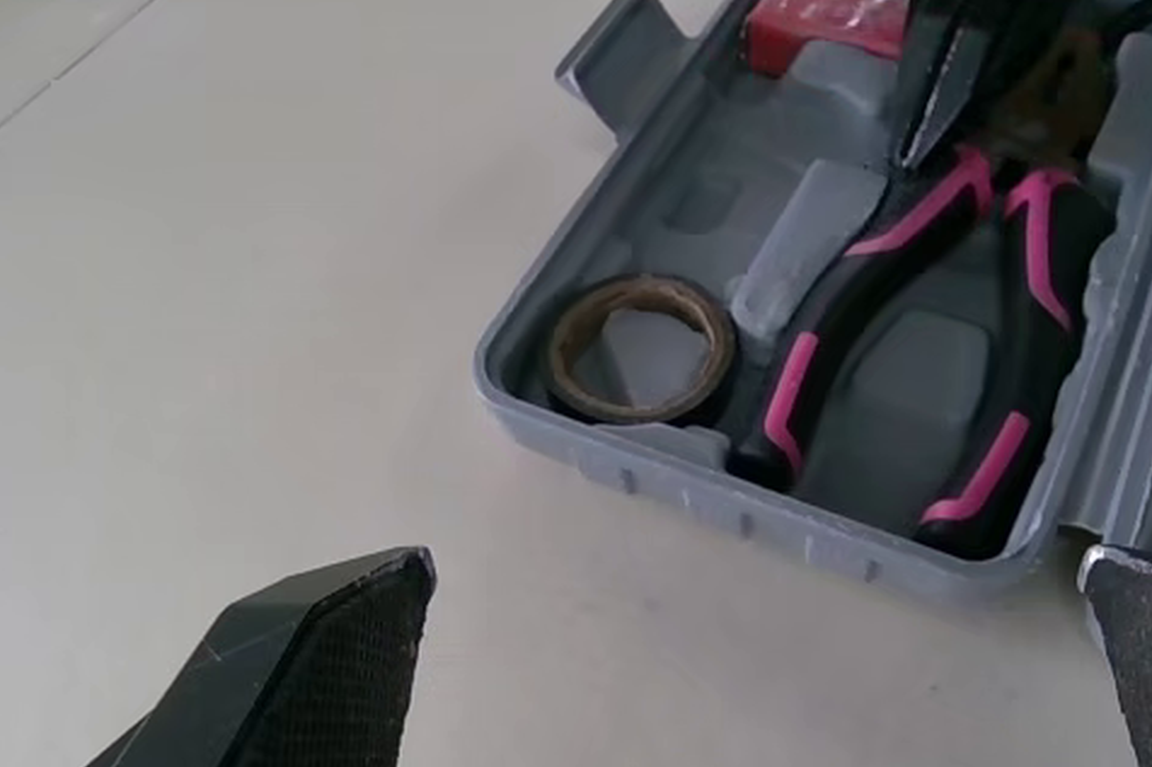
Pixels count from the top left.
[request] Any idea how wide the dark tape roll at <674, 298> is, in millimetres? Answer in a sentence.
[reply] A grasp on the dark tape roll at <674, 298> requires a jaw opening of about 40 mm.
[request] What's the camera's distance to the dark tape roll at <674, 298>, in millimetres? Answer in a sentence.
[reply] The range from the camera to the dark tape roll at <674, 298> is 212 mm.
